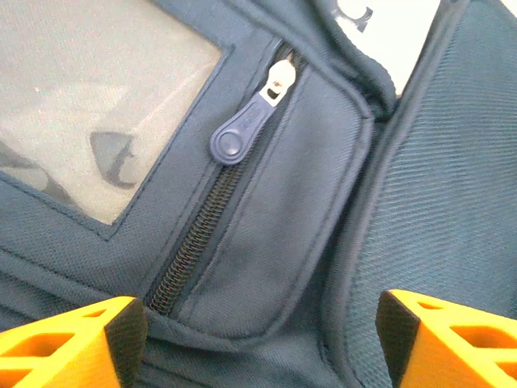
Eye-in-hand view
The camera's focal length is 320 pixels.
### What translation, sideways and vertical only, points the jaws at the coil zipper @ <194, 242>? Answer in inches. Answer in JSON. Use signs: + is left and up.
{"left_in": 0.9, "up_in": 0.3}

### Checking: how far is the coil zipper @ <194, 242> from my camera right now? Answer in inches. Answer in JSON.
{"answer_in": 4.4}

